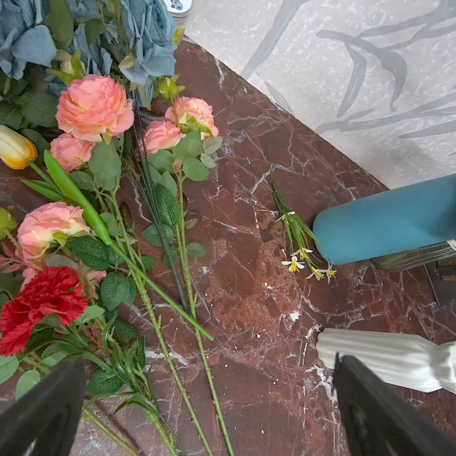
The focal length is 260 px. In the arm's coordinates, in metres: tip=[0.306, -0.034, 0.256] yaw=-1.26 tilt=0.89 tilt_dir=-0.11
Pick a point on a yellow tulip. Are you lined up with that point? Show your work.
Yellow tulip: at (12, 146)
Where the gripper would land if it went straight down: (118, 334)
Error right in the image ≈ -0.126 m
Error up in the image ≈ 0.172 m
Image right, in the arm's axes = (cos(yaw), sin(yaw)) = (cos(-1.26), sin(-1.26)) = (0.306, -0.952)
Image up, in the arm's axes = (-sin(yaw), cos(yaw)) = (0.952, 0.306)
Move = error right * image right + error up * image up = -0.126 * (0.306, -0.952) + 0.172 * (0.952, 0.306) = (0.125, 0.173) m
Target = tip + move = (0.306, -0.034) + (0.125, 0.173) = (0.431, 0.139) m
Length of the move = sqrt(0.125^2 + 0.173^2) = 0.213 m
Lined up (within 0.02 m)? 0.213 >= 0.02, so no
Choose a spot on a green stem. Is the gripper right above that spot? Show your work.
Green stem: at (94, 418)
Where the gripper would land if it went straight down: (118, 334)
Error right in the image ≈ -0.014 m
Error up in the image ≈ -0.073 m
Image right, in the arm's axes = (cos(yaw), sin(yaw)) = (cos(-1.26), sin(-1.26)) = (0.306, -0.952)
Image up, in the arm's axes = (-sin(yaw), cos(yaw)) = (0.952, 0.306)
Move = error right * image right + error up * image up = -0.014 * (0.306, -0.952) + (-0.073) * (0.952, 0.306) = (-0.074, -0.009) m
Target = tip + move = (0.306, -0.034) + (-0.074, -0.009) = (0.232, -0.043) m
Length of the move = sqrt((-0.074)^2 + (-0.009)^2) = 0.075 m
Lined up (within 0.02 m)? 0.075 >= 0.02, so no
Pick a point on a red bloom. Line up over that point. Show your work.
Red bloom: at (53, 291)
Where the gripper would land if it went straight down: (118, 334)
Error right in the image ≈ -0.064 m
Error up in the image ≈ 0.036 m
Image right, in the arm's axes = (cos(yaw), sin(yaw)) = (cos(-1.26), sin(-1.26)) = (0.306, -0.952)
Image up, in the arm's axes = (-sin(yaw), cos(yaw)) = (0.952, 0.306)
Move = error right * image right + error up * image up = -0.064 * (0.306, -0.952) + 0.036 * (0.952, 0.306) = (0.015, 0.072) m
Target = tip + move = (0.306, -0.034) + (0.015, 0.072) = (0.321, 0.038) m
Length of the move = sqrt(0.015^2 + 0.072^2) = 0.074 m
Lined up already (within 0.02 m)? 0.074 >= 0.02, so no
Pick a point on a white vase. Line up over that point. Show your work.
White vase: at (413, 363)
Where the gripper would land if it went straight down: (118, 334)
Error right in the image ≈ 0.319 m
Error up in the image ≈ -0.032 m
Image right, in the arm's axes = (cos(yaw), sin(yaw)) = (cos(-1.26), sin(-1.26)) = (0.306, -0.952)
Image up, in the arm's axes = (-sin(yaw), cos(yaw)) = (0.952, 0.306)
Move = error right * image right + error up * image up = 0.319 * (0.306, -0.952) + (-0.032) * (0.952, 0.306) = (0.067, -0.313) m
Target = tip + move = (0.306, -0.034) + (0.067, -0.313) = (0.373, -0.347) m
Length of the move = sqrt(0.067^2 + (-0.313)^2) = 0.320 m
Lined up already (within 0.02 m)? 0.320 >= 0.02, so no
